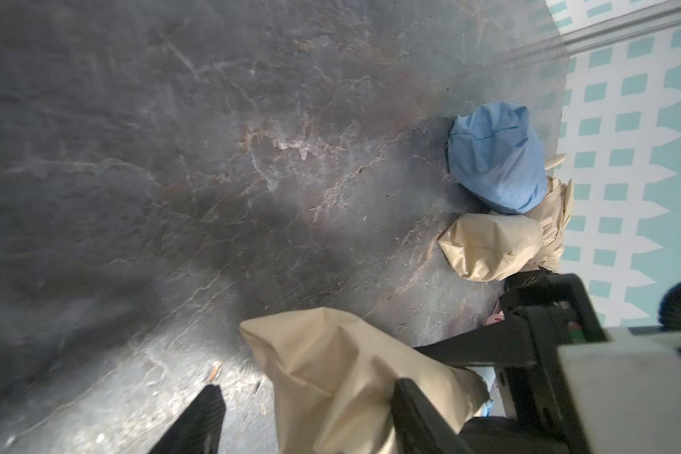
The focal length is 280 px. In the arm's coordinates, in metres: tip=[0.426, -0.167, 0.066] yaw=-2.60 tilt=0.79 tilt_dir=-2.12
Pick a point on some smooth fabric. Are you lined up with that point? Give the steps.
Smooth fabric: pixel (494, 150)
Where the gripper would land, going straight down: (236, 347)
Gap right in the picture ≈ 0.203 m
Gap up in the picture ≈ 0.101 m
Picture right, in the arm's axes = (cos(yaw), sin(yaw)) = (cos(-2.60), sin(-2.60)) = (-0.857, -0.516)
Picture up, in the arm's axes = (-sin(yaw), cos(yaw)) = (0.516, -0.857)
Move = gap right * picture right + gap up * picture up = 0.203 * (-0.857, -0.516) + 0.101 * (0.516, -0.857) = (-0.122, -0.191) m
New position = tip + move = (0.426, -0.167) + (-0.122, -0.191) = (0.304, -0.358) m
Distance to move = sqrt((-0.122)^2 + (-0.191)^2) = 0.227 m
Lined up (within 0.02 m)? 0.227 >= 0.02, so no
